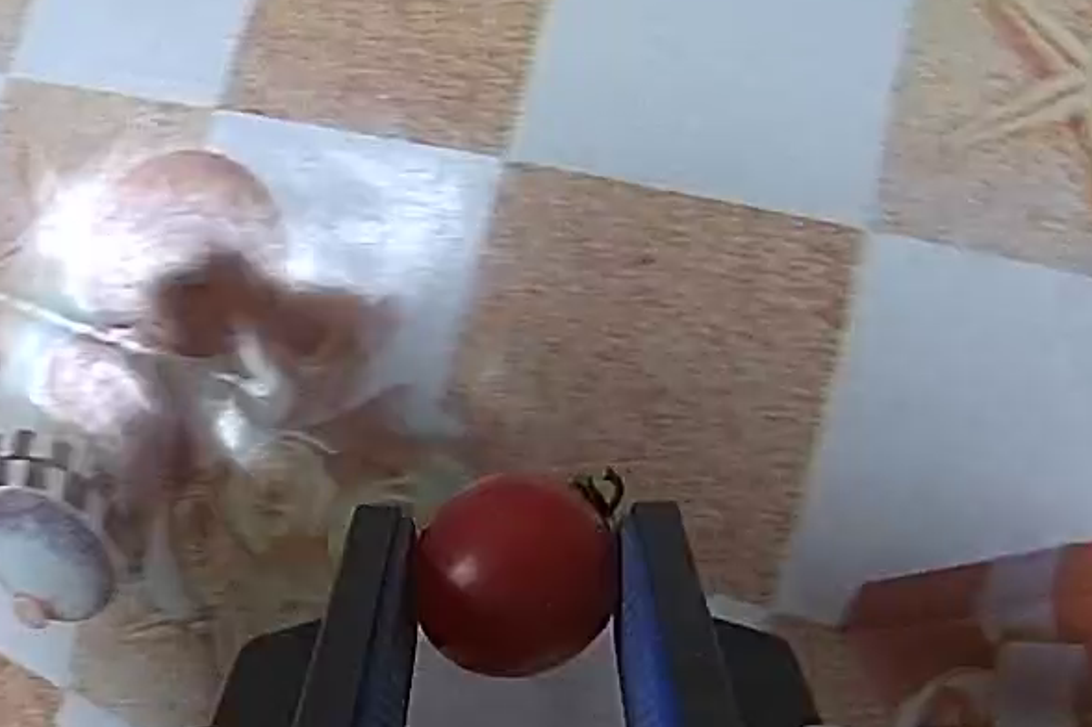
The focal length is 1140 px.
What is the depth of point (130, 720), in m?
0.210
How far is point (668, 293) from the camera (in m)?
0.192
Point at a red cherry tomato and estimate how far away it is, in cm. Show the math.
Pixel: (514, 577)
Edge pixels: (515, 475), (515, 677)
Apparent size = 677 − 475 = 202 px
Physical size ≈ 2.1 cm
Depth = focal length × physical size ÷ apparent size = 1140 × 2.1 ÷ 202 = 11.9 cm
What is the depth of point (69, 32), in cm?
25.2
